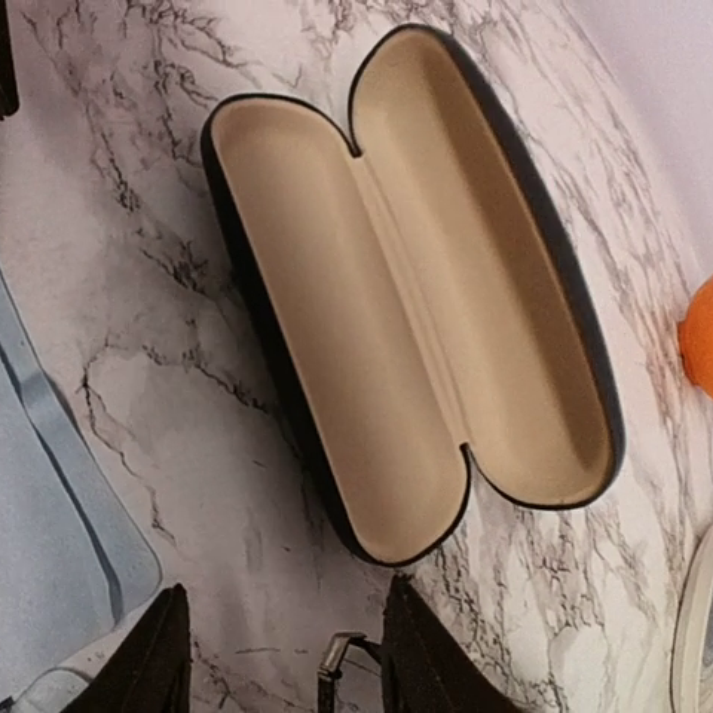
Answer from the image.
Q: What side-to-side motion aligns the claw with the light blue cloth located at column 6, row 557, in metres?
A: 0.073 to the left
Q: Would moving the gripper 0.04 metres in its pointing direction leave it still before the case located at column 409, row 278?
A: yes
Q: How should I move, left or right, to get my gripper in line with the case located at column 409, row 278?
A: right
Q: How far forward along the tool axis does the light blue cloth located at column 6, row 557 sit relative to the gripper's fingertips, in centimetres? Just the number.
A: 1.8
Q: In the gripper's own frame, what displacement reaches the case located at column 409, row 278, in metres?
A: 0.044 to the right / 0.036 up / 0.104 forward
